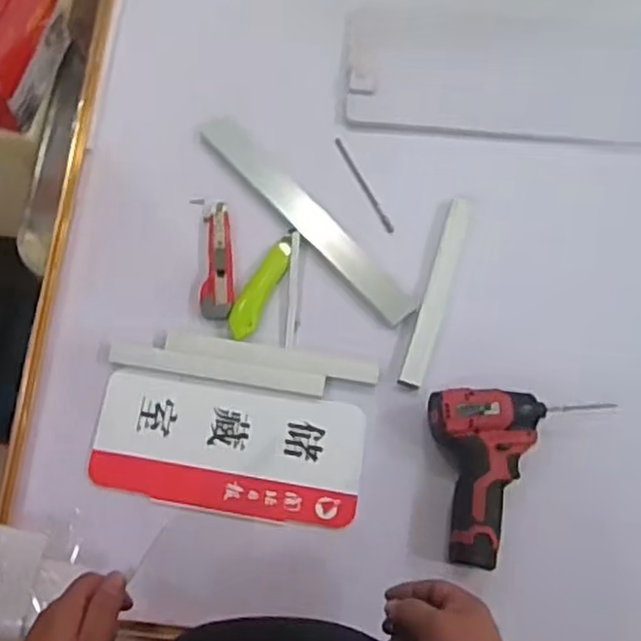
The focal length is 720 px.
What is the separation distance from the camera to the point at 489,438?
0.785 metres

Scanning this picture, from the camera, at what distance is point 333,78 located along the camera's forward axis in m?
1.007

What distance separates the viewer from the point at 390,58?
130.1cm

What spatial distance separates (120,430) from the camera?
794mm

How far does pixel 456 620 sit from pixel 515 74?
0.964 metres

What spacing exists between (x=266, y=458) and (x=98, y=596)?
272mm

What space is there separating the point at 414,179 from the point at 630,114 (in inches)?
17.70

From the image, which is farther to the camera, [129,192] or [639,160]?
[639,160]

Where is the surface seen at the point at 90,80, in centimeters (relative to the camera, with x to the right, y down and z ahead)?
(-31.2, -32.5, 96.7)

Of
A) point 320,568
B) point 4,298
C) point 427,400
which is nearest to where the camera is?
point 320,568

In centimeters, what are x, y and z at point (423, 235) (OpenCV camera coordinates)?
(12.7, -10.5, 92.9)

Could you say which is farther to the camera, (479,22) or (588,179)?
(479,22)

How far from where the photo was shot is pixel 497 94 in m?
1.283

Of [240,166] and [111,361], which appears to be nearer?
[111,361]

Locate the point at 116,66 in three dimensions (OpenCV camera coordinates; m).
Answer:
(-0.279, -0.345, 0.976)

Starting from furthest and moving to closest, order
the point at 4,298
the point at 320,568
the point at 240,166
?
1. the point at 4,298
2. the point at 240,166
3. the point at 320,568

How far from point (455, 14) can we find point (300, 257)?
2.039ft

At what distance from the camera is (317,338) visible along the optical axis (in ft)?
2.803

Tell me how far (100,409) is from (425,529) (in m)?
0.389

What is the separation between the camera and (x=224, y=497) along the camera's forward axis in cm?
77.7

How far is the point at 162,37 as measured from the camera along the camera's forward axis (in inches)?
39.29

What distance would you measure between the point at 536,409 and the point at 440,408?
10.9 cm

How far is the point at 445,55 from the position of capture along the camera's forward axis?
1288 mm
